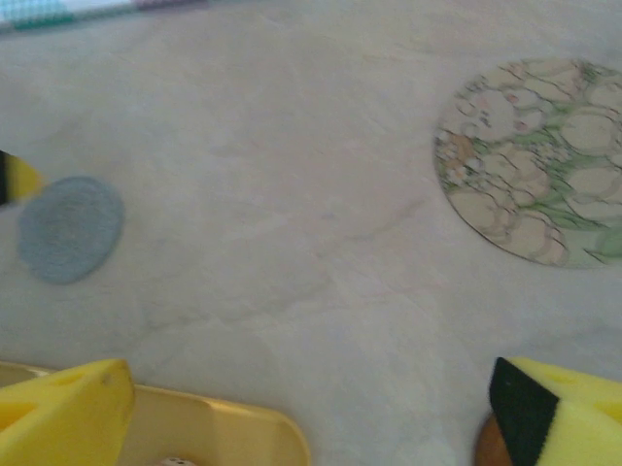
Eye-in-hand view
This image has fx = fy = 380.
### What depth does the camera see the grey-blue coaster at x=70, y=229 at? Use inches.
About 14 inches.

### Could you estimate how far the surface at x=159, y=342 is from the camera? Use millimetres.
About 303 millimetres.

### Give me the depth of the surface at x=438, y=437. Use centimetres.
About 25 centimetres.

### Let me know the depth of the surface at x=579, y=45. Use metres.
About 0.32 metres.

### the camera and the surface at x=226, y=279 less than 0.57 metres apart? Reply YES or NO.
YES.

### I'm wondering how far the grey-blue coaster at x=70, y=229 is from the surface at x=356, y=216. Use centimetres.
About 26 centimetres.

